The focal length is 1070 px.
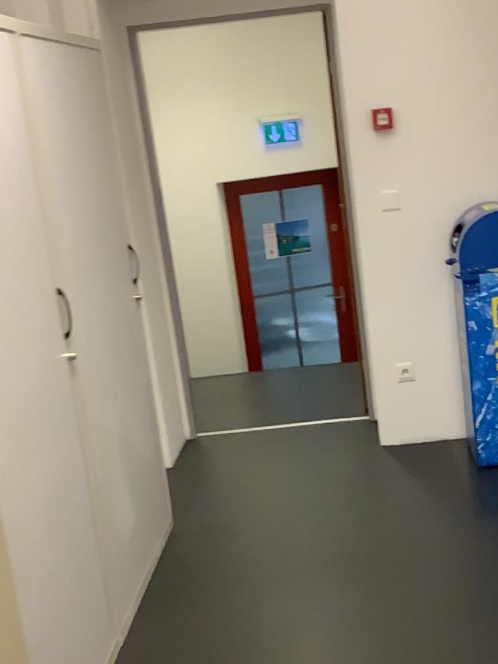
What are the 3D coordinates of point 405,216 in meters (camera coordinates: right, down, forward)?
(0.69, -0.52, 4.75)

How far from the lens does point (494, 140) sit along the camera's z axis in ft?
15.3

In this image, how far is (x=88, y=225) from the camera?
3.81 meters

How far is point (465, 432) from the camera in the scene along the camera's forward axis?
4.88 m

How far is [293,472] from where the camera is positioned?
186 inches

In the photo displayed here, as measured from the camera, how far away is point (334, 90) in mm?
4671

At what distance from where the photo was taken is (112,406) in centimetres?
374

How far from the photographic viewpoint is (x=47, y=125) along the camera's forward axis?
10.8 ft

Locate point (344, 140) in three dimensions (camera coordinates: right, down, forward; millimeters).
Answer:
(420, -839, 4713)

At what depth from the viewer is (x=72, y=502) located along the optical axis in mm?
3075

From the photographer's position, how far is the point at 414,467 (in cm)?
462

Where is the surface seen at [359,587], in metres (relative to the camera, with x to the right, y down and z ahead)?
(0.37, 0.85, 3.51)
